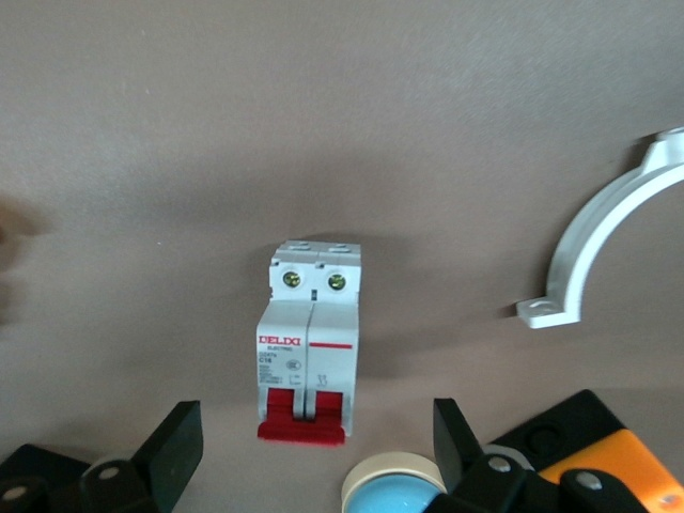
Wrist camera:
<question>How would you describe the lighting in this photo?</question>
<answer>Soft and somewhat dim, with blurry shadows</answer>
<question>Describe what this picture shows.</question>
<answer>A white circuit breaker with a red switch lies on a plain greyish surface, with a curved white part to the right, black gripper fingers at the bottom, and orange and round blue objects partly in view near the lower edge.</answer>
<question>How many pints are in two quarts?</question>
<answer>There are four pints in two quarts.</answer>
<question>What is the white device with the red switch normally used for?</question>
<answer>Cutting power during an electrical fault</answer>
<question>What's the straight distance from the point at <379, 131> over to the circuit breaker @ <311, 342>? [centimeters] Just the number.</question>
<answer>9.8</answer>
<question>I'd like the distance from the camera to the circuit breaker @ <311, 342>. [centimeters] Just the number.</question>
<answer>14.5</answer>
